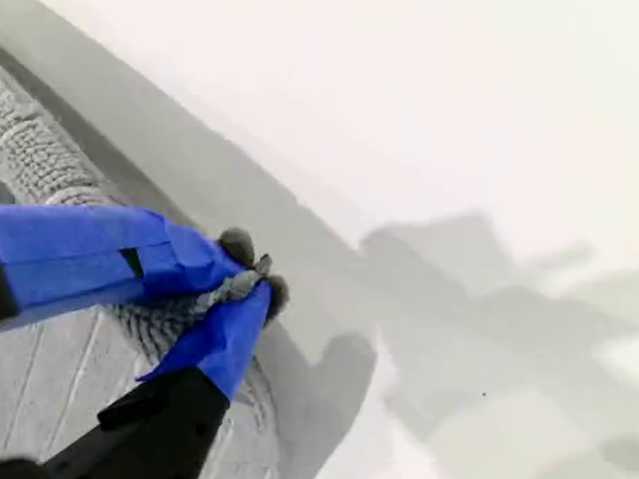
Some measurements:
Next: depth of the point at (471, 383) minus depth of the point at (518, 173). Measure in cm. 2.3 centimetres.
Which is nearer to the camera, would you say: the point at (525, 173) or the point at (31, 83)? The point at (525, 173).
What's the as-the-crow-flies distance from the point at (31, 83) to the point at (463, 283), in cm? 15.8 centimetres.
Need depth of the point at (463, 283) from the camera. Measure in cm. 16.6 centimetres.
